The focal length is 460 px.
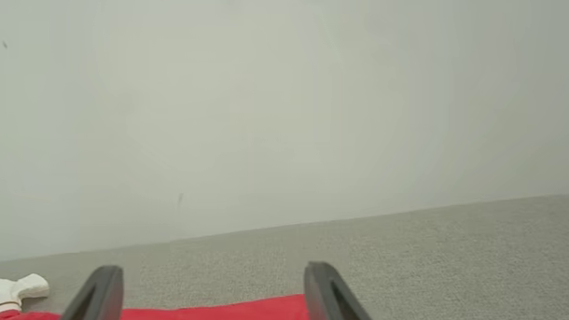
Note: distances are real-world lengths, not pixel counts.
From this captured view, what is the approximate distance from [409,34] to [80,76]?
41.4 centimetres

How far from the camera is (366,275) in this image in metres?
0.362

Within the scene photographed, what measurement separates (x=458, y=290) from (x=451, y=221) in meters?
0.134

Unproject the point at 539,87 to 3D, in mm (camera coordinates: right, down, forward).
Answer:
(307, -84, 621)

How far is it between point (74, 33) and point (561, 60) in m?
0.596

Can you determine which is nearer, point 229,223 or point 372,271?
point 372,271

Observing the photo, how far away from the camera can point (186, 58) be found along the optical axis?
23.92 inches

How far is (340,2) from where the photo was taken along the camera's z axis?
597 mm

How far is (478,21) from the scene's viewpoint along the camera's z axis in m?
0.604

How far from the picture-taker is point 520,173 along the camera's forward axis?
2.113ft

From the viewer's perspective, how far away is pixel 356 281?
35.4cm

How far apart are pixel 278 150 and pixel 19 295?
0.375 meters

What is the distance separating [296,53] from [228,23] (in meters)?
0.090

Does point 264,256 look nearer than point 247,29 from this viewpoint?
Yes

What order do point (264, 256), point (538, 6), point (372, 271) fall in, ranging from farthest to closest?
point (538, 6) → point (264, 256) → point (372, 271)

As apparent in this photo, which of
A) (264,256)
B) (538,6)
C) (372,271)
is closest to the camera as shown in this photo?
(372,271)

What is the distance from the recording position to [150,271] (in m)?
0.411

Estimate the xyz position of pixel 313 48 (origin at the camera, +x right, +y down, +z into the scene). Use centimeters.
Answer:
(3.3, -13.3, 60.8)

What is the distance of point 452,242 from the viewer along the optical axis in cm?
40.9

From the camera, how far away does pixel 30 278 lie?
15.09 inches

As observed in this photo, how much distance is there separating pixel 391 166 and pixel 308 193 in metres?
0.114

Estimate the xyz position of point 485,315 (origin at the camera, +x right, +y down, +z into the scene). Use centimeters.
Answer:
(13.3, 10.2, 30.1)

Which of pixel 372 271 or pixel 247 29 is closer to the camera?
pixel 372 271
